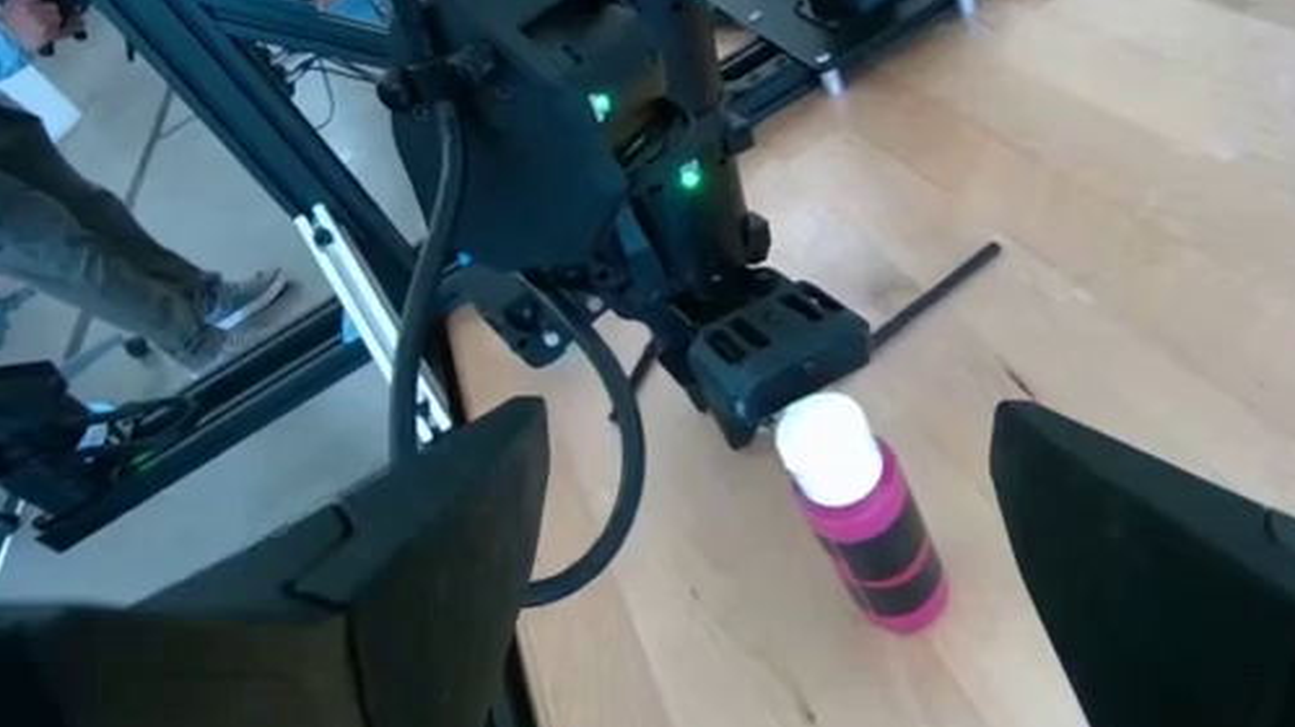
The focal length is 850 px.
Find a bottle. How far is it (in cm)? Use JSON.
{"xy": [855, 502], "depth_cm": 24.6}
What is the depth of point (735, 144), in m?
0.304
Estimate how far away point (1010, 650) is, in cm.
27.5
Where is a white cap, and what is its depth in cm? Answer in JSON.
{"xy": [826, 442], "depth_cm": 23.9}
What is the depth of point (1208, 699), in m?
0.068
